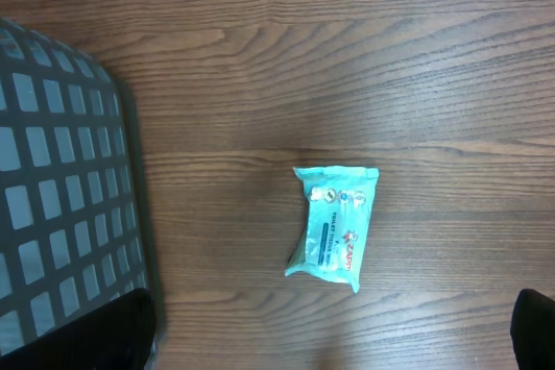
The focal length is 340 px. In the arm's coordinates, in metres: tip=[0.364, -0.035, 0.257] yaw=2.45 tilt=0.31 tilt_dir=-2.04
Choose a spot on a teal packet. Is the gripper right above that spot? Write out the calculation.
Teal packet: at (339, 187)
Spot straight below the gripper: (345, 183)
Error right in the picture ≈ -0.006 m
Error up in the picture ≈ -0.004 m
Picture right, in the arm's axes = (cos(yaw), sin(yaw)) = (cos(2.45), sin(2.45)) = (-0.770, 0.638)
Picture up, in the arm's axes = (-sin(yaw), cos(yaw)) = (-0.638, -0.770)
Move = error right × picture right + error up × picture up = -0.006 × (-0.770, 0.638) + (-0.004) × (-0.638, -0.770) = (0.007, -0.001) m
Target = tip + move = (0.364, -0.035) + (0.007, -0.001) = (0.371, -0.036) m
Length of the move = √(0.007² + (-0.001)²) = 0.007 m
Lined up (within 0.02 m)? 0.007 < 0.02, so yes
